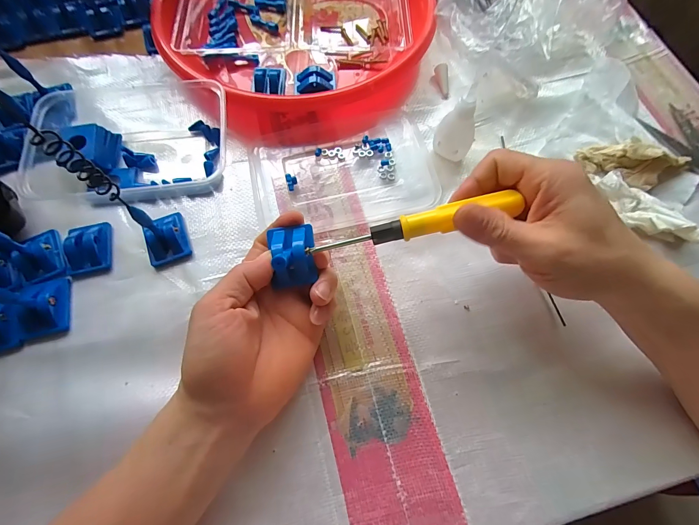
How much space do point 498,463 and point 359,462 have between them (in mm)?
97

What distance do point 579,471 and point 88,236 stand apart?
0.416 meters

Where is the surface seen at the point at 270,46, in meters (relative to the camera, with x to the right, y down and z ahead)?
(-0.091, -0.249, 0.382)

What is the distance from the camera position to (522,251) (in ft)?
0.650

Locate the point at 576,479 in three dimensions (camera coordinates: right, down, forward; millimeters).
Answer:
(156, 149, 228)

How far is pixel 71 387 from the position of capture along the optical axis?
24.6cm

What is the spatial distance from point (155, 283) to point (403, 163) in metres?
0.247

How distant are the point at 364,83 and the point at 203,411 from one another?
316 mm

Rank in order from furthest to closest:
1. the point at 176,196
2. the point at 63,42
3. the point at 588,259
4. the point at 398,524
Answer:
1. the point at 63,42
2. the point at 176,196
3. the point at 398,524
4. the point at 588,259

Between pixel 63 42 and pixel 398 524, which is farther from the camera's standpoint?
pixel 63 42

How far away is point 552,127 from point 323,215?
256 mm

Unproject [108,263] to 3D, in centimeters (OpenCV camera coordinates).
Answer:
(-20.7, 0.1, 28.5)

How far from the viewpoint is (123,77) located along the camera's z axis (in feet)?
1.228

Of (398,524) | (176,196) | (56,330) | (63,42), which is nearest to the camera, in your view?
(398,524)

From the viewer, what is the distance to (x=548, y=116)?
34.7 centimetres

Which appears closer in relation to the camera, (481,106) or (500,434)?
(500,434)

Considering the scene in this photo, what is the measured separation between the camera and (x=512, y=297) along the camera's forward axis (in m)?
0.274

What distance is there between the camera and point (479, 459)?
232 millimetres

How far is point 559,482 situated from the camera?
227mm

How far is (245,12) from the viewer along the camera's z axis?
398 millimetres

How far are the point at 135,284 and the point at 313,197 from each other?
0.170m

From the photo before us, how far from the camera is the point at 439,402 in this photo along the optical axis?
0.245m
